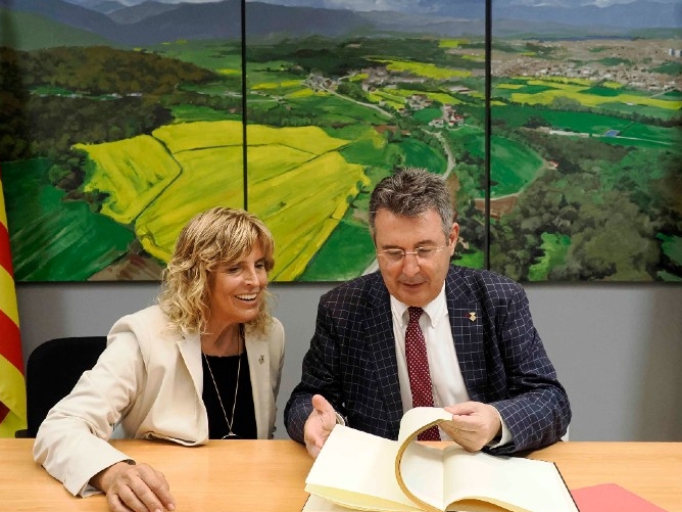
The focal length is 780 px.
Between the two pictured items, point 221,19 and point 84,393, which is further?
point 221,19

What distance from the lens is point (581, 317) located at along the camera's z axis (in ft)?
10.4

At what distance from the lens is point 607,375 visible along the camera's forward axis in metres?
3.20

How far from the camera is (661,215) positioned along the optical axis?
312 centimetres

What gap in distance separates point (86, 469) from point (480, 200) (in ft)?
6.50

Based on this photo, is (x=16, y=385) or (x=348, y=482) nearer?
(x=348, y=482)

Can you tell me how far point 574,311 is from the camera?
3.17 meters

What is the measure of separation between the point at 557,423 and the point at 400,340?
1.52ft

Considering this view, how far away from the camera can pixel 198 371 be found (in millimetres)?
2021

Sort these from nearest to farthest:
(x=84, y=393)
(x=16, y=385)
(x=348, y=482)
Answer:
(x=348, y=482)
(x=84, y=393)
(x=16, y=385)

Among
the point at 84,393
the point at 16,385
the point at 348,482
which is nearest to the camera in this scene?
the point at 348,482

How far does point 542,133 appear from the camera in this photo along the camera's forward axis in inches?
122

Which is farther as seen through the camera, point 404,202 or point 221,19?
point 221,19

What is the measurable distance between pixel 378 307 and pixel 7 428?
5.64 ft

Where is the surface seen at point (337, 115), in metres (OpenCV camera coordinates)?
(-0.01, -0.55, 3.08)

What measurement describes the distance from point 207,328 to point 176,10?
1491 mm

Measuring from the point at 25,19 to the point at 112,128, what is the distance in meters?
0.52

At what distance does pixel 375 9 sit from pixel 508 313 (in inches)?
61.0

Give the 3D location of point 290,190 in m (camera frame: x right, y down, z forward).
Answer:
(-0.20, -0.26, 3.10)

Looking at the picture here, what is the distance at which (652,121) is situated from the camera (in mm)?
3095

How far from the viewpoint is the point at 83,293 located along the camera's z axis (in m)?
3.15

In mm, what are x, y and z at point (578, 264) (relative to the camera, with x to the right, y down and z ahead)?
(961, 33, 3141)

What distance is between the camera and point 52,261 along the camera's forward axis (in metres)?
3.11
